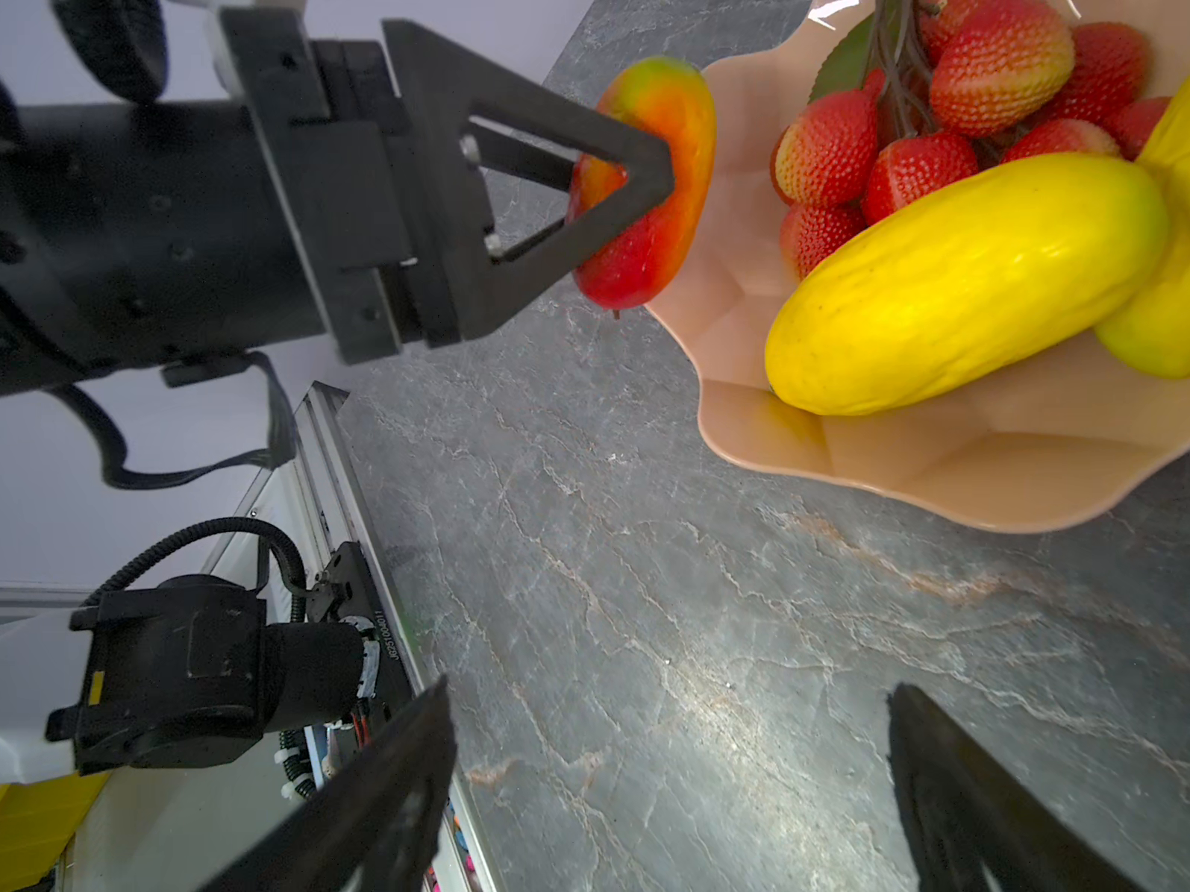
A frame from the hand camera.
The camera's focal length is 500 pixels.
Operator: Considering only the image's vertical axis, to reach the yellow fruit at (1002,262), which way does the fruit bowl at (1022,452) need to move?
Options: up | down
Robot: up
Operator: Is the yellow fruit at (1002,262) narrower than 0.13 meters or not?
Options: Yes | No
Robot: Yes
